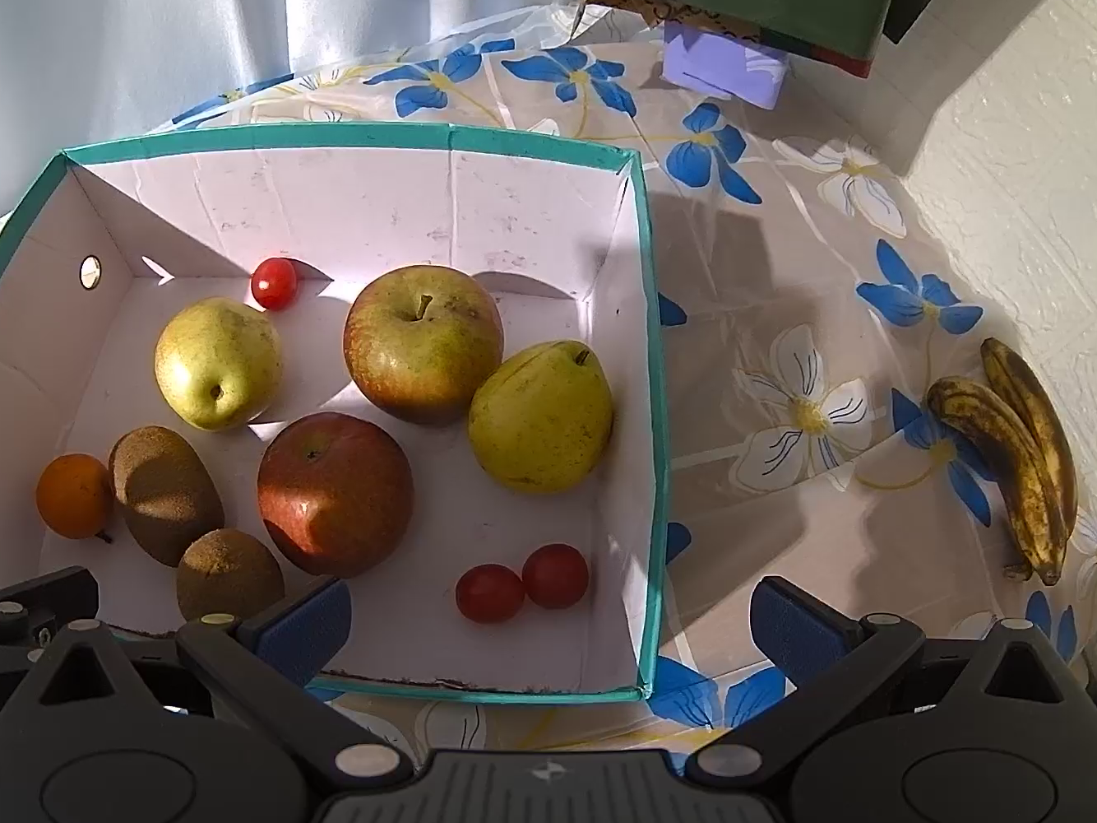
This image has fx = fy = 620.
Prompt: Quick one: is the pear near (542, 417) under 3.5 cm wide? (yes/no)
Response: no

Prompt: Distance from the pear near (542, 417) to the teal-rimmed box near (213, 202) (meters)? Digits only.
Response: 0.200

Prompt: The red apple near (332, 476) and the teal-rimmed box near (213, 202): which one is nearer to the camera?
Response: red apple

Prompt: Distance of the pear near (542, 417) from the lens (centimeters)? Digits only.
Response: 22.7

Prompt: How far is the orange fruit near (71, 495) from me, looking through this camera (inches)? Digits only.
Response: 8.6

